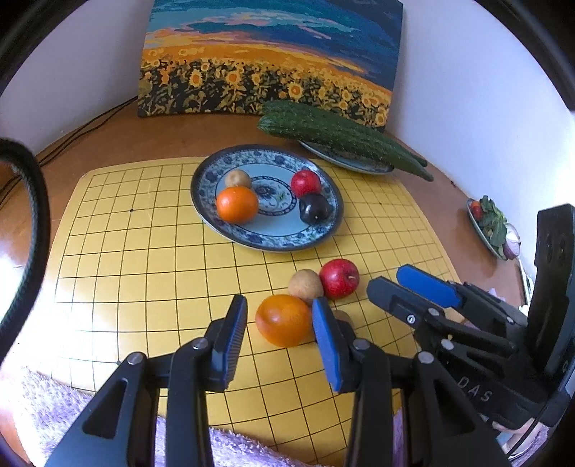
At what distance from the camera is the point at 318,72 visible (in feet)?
0.983

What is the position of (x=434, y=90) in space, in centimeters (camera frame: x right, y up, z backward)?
(37.3, 36.6, -32.3)

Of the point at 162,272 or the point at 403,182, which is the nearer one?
the point at 162,272

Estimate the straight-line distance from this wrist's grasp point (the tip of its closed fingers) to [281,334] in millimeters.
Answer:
20

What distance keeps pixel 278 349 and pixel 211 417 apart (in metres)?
0.066

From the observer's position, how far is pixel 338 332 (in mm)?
85

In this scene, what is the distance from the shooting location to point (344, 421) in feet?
0.367

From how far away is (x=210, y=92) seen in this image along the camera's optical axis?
286 mm

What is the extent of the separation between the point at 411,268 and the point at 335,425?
13.0 cm

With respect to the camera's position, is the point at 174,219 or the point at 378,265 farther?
the point at 378,265

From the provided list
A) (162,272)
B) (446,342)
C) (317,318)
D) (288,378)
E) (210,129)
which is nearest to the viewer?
(446,342)

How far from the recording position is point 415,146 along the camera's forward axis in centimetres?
45.1

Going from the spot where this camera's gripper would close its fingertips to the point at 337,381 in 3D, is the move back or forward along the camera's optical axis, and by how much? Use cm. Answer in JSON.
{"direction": "back", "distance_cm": 6.8}

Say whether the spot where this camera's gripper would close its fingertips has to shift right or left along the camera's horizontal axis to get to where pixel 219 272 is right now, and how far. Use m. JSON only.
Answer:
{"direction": "left", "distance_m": 0.044}

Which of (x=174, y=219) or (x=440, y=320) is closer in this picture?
(x=440, y=320)

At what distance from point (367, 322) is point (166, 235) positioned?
180mm

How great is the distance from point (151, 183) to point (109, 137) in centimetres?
17.4

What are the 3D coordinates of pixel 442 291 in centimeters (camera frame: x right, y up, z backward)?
(12.2, -3.5, -12.7)

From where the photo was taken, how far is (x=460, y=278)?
0.735 ft

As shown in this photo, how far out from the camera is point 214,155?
21.3cm

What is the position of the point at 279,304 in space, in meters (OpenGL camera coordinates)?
(0.001, -0.035, -0.126)

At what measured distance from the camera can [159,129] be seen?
26.4 cm

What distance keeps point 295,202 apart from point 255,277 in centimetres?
8.9

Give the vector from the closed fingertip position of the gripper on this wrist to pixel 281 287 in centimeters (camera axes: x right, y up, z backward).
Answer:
(0.3, 0.3, -3.4)

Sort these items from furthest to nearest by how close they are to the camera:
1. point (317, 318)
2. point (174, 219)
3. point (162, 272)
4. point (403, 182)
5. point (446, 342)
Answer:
1. point (403, 182)
2. point (174, 219)
3. point (162, 272)
4. point (317, 318)
5. point (446, 342)

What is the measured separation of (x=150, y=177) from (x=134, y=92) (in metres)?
0.285

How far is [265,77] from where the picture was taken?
291 mm
